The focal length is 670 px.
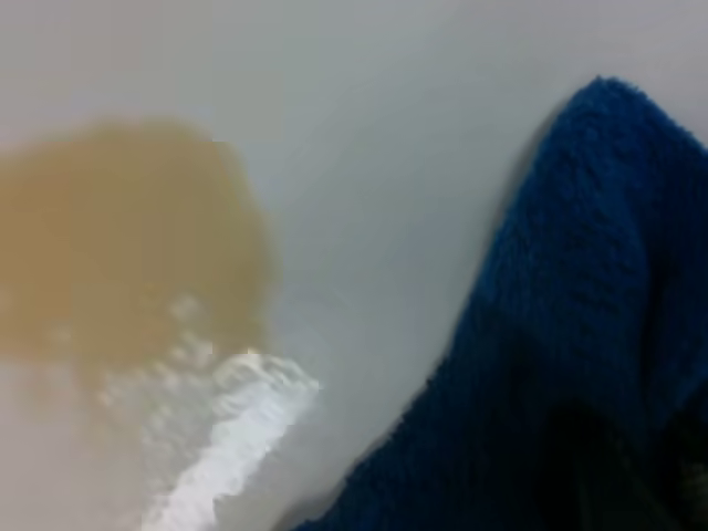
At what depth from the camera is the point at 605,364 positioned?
5.01 inches

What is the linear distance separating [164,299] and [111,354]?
0.013m

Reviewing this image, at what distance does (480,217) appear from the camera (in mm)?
128

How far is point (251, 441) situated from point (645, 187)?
9.1cm

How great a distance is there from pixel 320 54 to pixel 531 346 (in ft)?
0.223

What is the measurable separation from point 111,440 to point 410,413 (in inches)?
2.14

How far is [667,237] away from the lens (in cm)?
13.4

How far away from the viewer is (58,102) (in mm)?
121

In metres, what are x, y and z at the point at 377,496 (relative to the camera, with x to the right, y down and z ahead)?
(0.005, 0.041, 0.125)

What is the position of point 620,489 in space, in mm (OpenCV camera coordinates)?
(38, 30, 95)

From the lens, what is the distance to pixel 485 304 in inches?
5.15

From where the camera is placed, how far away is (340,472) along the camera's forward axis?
0.123 metres

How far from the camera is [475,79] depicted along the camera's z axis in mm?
128

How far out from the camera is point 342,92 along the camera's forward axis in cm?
12.6

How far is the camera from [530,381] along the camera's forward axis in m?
0.128

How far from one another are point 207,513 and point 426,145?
0.257 ft

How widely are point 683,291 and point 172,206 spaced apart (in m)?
0.098

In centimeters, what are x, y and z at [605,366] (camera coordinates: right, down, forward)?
(4.8, 1.8, 12.7)
